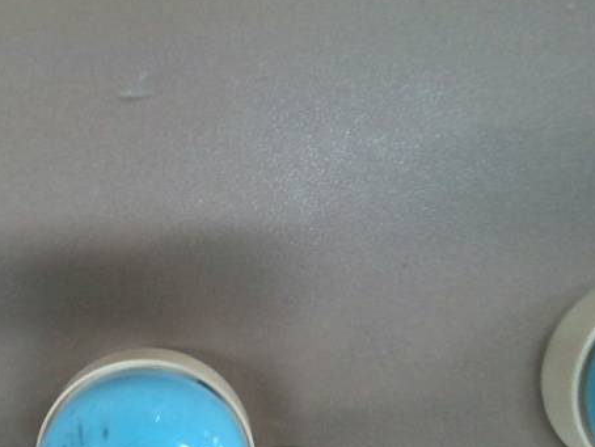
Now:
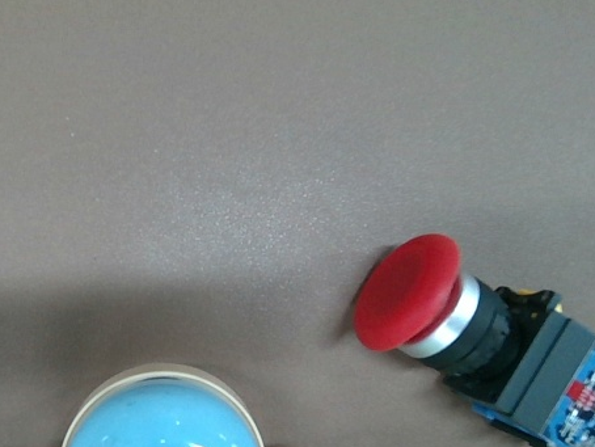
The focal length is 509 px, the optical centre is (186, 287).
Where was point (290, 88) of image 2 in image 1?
out of view
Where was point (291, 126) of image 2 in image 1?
out of view
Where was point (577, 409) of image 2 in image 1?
out of view
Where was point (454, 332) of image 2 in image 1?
out of view
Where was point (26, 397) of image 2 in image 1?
[516, 306]
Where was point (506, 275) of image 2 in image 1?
out of view
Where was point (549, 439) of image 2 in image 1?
out of view
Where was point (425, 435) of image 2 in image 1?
out of view
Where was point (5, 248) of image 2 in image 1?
[499, 144]
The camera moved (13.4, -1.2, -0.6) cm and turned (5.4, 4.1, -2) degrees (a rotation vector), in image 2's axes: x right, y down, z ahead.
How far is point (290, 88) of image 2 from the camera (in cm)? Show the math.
Match in image 1: out of view, so can't triangulate
Depth by eye ≈ 15.8 cm
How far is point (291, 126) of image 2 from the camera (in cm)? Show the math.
Match in image 1: out of view, so can't triangulate
Depth by eye ≈ 15.9 cm
